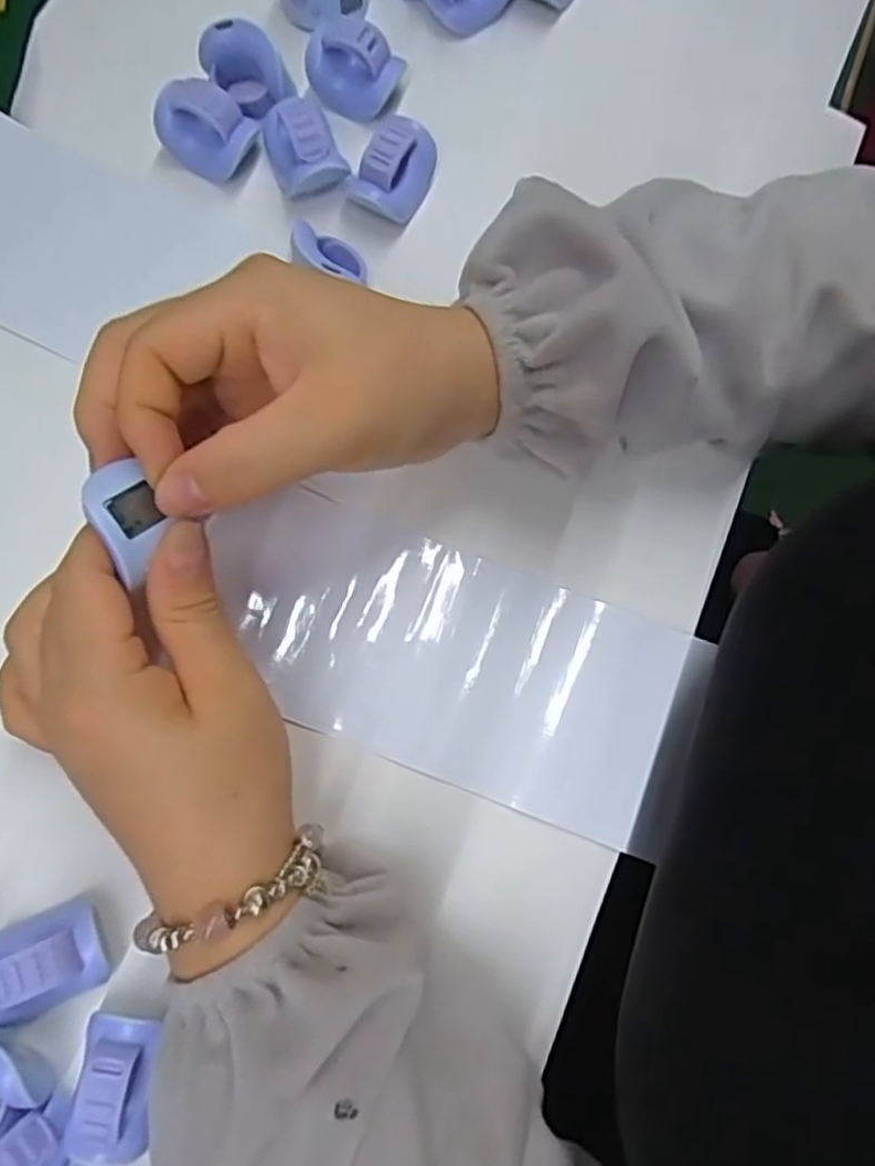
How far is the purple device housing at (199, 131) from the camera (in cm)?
32.1
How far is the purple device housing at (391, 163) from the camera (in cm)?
32.0
